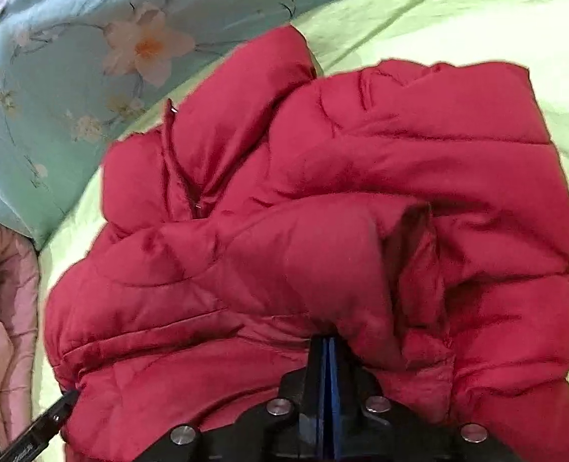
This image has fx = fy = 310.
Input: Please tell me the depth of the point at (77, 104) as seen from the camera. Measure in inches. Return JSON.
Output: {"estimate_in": 11.8}
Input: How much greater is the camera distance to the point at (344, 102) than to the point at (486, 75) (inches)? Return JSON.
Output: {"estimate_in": 2.3}
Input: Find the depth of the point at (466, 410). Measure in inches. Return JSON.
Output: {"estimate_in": 3.0}
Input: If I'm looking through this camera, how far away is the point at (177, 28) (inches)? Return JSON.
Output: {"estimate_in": 9.7}
